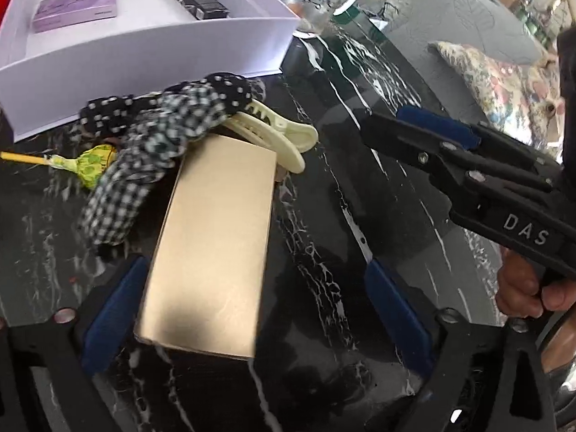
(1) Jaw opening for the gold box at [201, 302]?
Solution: 4.4 cm
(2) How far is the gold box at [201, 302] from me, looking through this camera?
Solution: 9.7 cm
